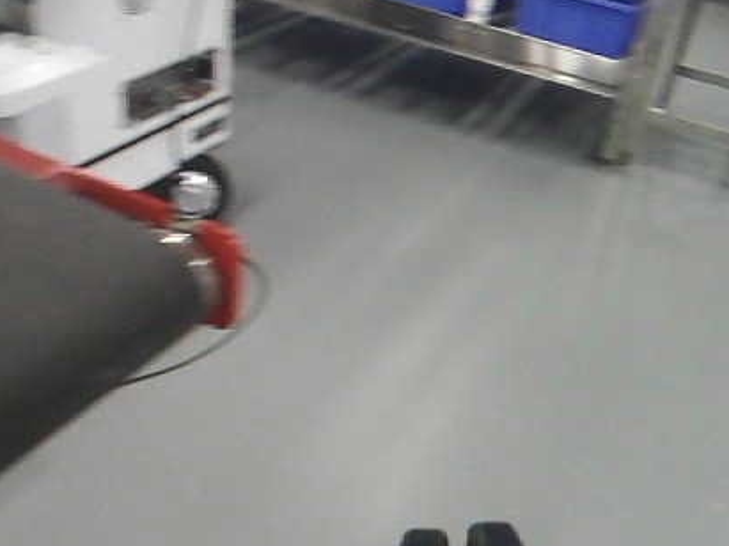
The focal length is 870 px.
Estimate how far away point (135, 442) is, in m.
1.577
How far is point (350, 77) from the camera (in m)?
3.172
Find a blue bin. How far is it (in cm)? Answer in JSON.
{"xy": [593, 15], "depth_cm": 257.4}
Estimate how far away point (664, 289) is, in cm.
229.4
